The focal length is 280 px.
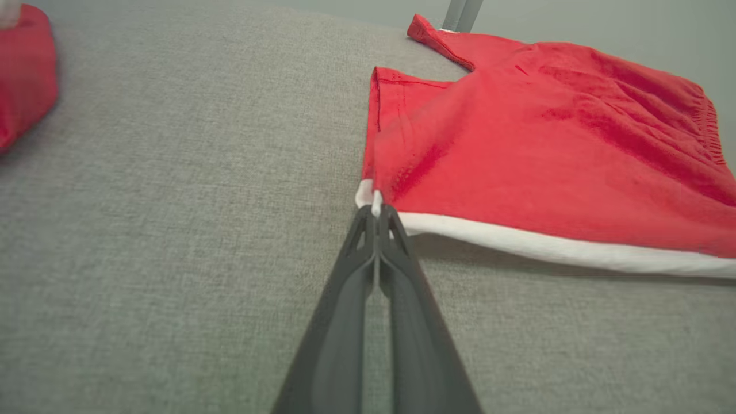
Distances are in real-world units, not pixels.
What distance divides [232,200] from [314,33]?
0.18 metres

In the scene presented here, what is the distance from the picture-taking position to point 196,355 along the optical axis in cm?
8.9

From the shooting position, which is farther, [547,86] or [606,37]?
[606,37]

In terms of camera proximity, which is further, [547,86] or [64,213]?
[547,86]

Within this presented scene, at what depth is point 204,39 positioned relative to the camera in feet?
0.65

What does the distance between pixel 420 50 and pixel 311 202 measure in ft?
0.68

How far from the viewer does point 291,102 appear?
17.0 cm

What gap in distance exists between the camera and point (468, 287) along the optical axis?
12.1 centimetres

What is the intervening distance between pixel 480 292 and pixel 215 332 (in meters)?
0.10

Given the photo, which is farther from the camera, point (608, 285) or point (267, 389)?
point (608, 285)

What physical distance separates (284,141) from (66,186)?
0.09 metres

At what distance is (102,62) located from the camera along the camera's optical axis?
0.532ft

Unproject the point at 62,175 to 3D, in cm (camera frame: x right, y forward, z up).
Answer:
(-12.9, 11.2, 0.9)

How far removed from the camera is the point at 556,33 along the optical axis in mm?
582

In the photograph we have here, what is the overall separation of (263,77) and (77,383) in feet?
0.56

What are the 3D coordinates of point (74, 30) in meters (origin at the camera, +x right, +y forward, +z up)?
(-0.202, 0.180, 0.115)

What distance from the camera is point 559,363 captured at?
0.11m

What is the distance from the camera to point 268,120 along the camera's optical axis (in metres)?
0.16

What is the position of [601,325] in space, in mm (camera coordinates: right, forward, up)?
(107, 124, -59)

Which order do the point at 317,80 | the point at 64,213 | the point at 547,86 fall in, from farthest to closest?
the point at 547,86, the point at 317,80, the point at 64,213

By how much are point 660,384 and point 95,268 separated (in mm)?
235

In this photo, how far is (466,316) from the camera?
0.12 m

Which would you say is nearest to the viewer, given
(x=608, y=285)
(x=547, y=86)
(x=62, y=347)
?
(x=62, y=347)
